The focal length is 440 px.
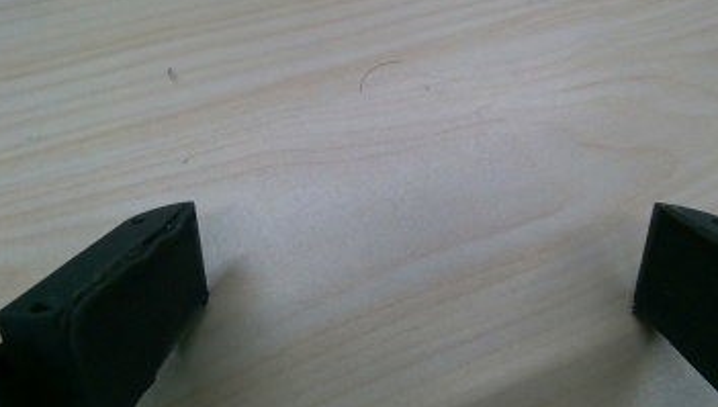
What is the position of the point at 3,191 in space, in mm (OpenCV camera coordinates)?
(-85, -3, 109)

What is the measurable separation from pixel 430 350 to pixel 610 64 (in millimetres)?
95

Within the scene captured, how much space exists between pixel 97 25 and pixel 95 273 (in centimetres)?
10.3

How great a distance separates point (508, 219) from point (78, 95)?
4.60 inches

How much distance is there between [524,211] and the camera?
102 millimetres

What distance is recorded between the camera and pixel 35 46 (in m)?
0.131

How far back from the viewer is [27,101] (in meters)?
0.122

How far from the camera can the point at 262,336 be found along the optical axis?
9.2cm

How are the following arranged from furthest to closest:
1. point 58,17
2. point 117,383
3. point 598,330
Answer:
point 58,17, point 598,330, point 117,383

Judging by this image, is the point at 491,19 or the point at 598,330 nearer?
the point at 598,330

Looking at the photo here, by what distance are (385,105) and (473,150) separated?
0.026m

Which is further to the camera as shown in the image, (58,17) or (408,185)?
(58,17)

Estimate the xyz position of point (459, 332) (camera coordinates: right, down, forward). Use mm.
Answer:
(21, 26, 90)

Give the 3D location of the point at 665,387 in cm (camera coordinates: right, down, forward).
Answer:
(6.0, 3.6, 8.4)

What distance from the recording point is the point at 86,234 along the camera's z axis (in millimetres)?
104

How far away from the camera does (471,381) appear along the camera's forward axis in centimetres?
8.6

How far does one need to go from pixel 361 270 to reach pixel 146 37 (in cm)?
9.5

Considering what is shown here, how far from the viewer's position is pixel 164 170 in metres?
0.110

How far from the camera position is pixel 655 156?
0.107 m

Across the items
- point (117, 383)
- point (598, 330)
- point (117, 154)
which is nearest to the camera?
point (117, 383)

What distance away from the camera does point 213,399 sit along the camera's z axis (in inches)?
3.42

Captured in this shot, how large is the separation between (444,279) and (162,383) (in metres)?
0.060

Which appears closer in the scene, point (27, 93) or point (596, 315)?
point (596, 315)
